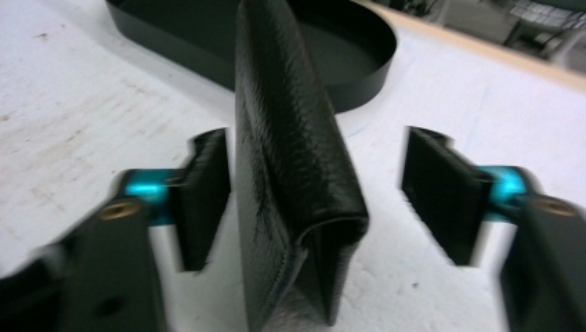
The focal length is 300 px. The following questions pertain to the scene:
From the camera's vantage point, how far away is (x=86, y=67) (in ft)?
0.82

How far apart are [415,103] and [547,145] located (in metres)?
0.10

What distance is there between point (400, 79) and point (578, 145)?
0.14 metres

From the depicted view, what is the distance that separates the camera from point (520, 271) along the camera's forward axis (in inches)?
2.61

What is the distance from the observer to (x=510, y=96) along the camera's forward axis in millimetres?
268

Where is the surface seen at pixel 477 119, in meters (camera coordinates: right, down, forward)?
(0.152, -0.039, 0.244)

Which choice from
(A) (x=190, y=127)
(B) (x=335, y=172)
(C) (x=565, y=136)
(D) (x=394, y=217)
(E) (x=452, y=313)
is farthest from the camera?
(C) (x=565, y=136)

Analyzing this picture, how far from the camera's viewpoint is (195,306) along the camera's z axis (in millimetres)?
144

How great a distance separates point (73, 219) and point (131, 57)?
0.16 m

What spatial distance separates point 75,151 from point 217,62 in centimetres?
11.6

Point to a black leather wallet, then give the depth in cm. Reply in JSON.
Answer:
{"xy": [290, 159], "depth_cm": 6.9}

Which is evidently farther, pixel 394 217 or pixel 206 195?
pixel 394 217

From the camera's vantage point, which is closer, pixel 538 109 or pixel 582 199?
pixel 582 199

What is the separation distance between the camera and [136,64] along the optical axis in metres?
0.26

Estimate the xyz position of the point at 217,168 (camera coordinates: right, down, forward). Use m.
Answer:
(-0.024, 0.000, 0.097)

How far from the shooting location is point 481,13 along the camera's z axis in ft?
5.54

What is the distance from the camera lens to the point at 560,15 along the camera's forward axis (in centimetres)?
72.2

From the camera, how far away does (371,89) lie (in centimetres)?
23.6
